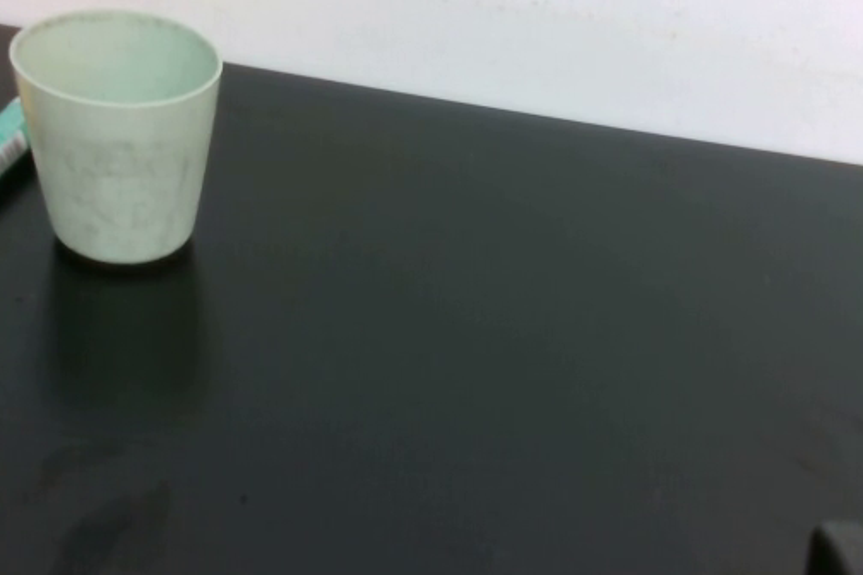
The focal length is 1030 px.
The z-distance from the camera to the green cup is 46.6 centimeters.
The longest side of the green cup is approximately 11.0 centimeters.
